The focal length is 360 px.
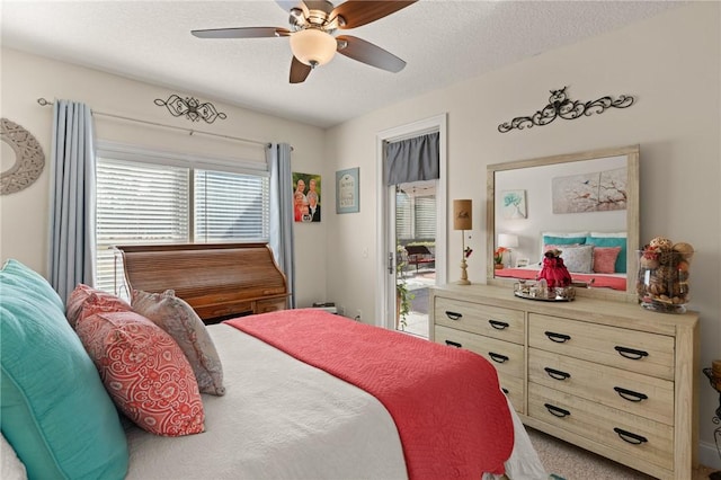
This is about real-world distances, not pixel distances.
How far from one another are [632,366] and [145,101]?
3972 mm

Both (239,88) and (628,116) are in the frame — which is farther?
(239,88)

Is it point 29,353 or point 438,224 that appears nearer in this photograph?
point 29,353

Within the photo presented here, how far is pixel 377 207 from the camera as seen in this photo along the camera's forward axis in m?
3.86

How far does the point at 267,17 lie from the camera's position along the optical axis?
84.4 inches

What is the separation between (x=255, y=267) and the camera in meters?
3.38

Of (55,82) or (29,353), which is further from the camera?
(55,82)

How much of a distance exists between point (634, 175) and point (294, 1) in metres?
2.15

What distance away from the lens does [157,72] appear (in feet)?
9.53

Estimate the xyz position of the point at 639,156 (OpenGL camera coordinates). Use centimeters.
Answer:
(170, 51, -218)

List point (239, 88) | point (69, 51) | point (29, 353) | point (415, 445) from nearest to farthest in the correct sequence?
1. point (29, 353)
2. point (415, 445)
3. point (69, 51)
4. point (239, 88)

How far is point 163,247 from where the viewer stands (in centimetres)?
301

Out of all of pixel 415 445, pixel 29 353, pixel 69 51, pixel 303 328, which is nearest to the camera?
pixel 29 353

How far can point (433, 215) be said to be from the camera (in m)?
3.51

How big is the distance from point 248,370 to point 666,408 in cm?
200

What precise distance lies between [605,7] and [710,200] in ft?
4.07

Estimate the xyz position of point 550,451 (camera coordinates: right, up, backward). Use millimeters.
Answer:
(1123, -1250, -2119)

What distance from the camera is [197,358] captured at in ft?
4.16

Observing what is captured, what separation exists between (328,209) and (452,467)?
3503mm

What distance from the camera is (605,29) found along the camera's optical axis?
2.29 m

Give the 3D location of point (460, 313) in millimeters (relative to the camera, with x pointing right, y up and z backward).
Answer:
(731, -541, -2625)

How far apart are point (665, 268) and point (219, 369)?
7.35 ft

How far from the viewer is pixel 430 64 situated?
109 inches
